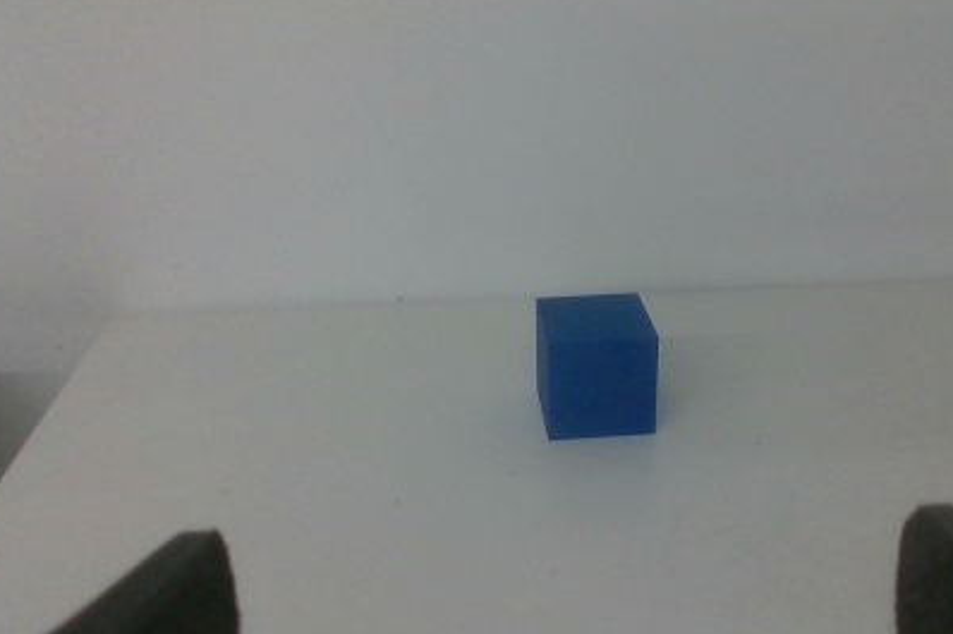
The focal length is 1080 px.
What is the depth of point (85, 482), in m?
0.488
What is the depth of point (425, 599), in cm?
40.7
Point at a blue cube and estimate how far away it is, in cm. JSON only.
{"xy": [599, 369], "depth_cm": 48.8}
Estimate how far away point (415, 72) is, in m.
0.603
